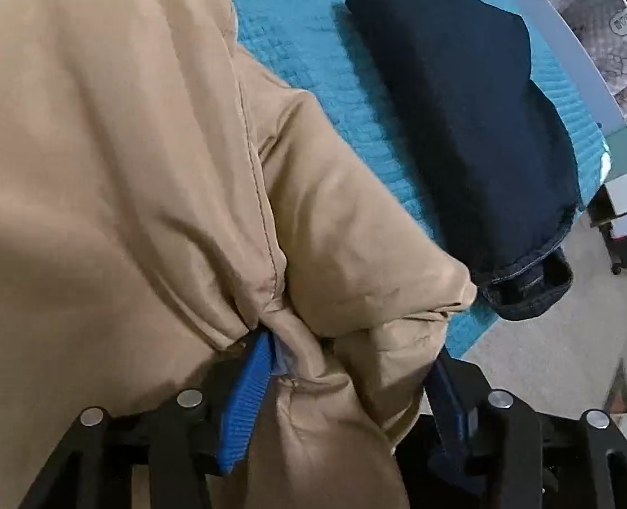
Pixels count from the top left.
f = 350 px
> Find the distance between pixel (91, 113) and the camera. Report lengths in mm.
~82 mm
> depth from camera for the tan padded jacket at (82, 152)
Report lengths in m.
~0.086 m
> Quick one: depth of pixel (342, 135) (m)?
~0.263 m
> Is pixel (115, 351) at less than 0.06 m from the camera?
no
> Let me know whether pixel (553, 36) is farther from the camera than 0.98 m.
no
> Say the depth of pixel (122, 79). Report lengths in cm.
~8.0 cm
